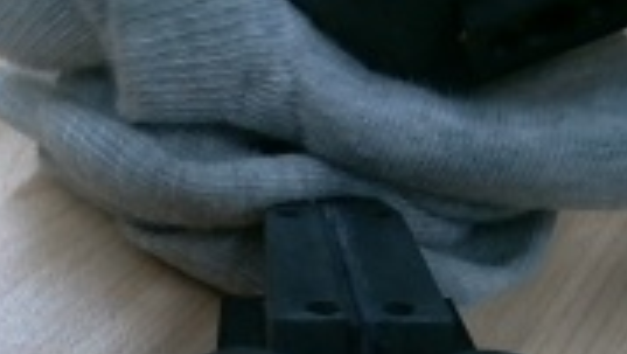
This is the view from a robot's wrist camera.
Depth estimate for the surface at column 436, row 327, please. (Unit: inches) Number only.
2.8
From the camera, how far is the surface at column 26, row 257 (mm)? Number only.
111
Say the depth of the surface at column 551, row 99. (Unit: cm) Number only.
9.3
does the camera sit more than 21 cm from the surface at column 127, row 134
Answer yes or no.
no
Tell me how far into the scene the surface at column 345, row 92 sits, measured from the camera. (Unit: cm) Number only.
8.9
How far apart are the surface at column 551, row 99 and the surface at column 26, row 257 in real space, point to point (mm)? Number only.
77
